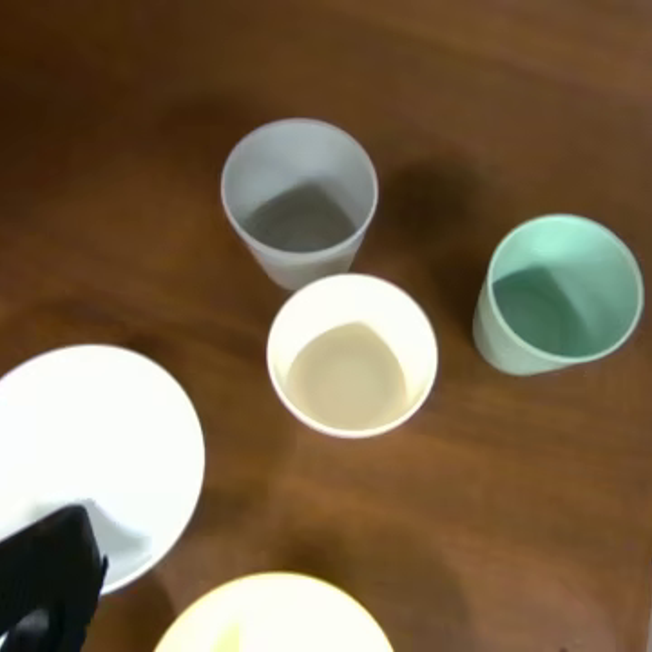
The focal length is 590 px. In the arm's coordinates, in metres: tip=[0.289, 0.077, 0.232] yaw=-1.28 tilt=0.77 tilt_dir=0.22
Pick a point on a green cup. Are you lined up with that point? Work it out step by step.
Green cup: at (558, 308)
Going straight down, the gripper lands at: (351, 520)
Offset right in the picture ≈ 0.124 m
Offset up in the picture ≈ 0.125 m
Picture right, in the arm's axes = (cos(yaw), sin(yaw)) = (cos(-1.28), sin(-1.28)) = (0.287, -0.958)
Picture up, in the arm's axes = (-sin(yaw), cos(yaw)) = (0.958, 0.287)
Move = offset right * picture right + offset up * picture up = 0.124 * (0.287, -0.958) + 0.125 * (0.958, 0.287) = (0.155, -0.083) m
Goal = tip + move = (0.289, 0.077) + (0.155, -0.083) = (0.444, -0.006) m
Length of the move = sqrt(0.155^2 + (-0.083)^2) = 0.176 m
Lined up (within 0.02 m)? 0.176 >= 0.02, so no
